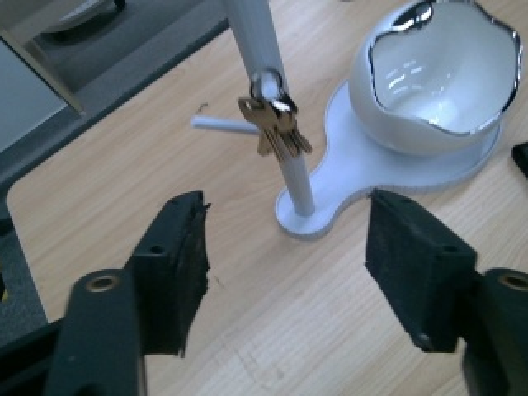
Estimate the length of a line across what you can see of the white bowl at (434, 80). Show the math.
True span ≈ 13.4 cm
Edges: (350, 77), (518, 77)
Apparent span = 518 - 350 = 168 px
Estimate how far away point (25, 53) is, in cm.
119.1
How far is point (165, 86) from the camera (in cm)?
49.9
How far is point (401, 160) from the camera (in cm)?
34.5
